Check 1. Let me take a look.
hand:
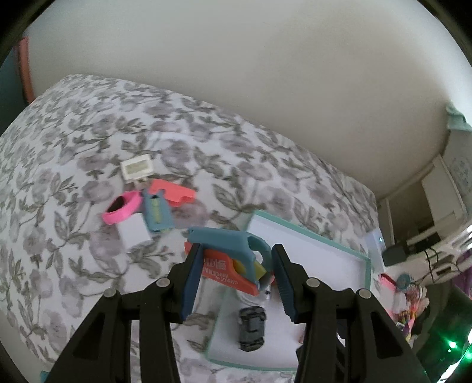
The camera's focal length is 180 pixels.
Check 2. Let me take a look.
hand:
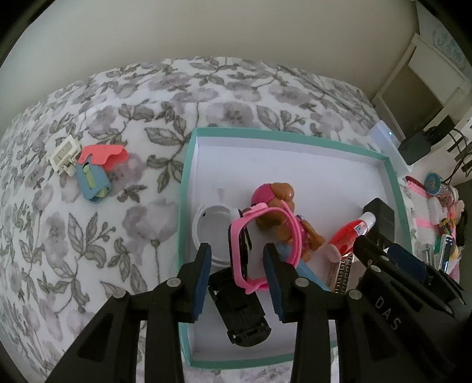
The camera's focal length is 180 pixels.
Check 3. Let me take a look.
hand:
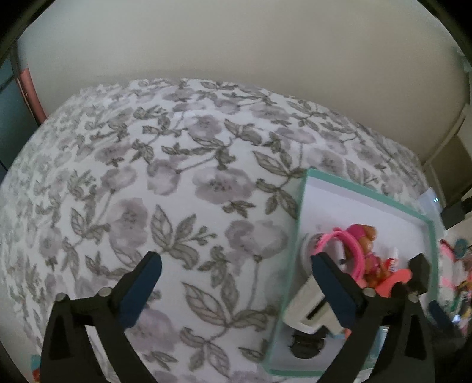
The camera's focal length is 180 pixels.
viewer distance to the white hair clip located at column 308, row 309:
10.8 cm.
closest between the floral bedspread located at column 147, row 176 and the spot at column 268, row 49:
The floral bedspread located at column 147, row 176.
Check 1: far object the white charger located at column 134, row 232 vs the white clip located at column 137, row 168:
The white clip.
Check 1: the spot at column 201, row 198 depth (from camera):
29.3 cm.
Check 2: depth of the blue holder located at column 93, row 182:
16.3 cm.
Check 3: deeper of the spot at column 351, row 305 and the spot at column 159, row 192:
The spot at column 159, row 192.
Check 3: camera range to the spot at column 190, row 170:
24.1 cm.
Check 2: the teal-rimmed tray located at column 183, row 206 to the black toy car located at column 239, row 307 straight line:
9.7 cm.
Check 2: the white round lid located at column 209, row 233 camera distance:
16.9 cm.
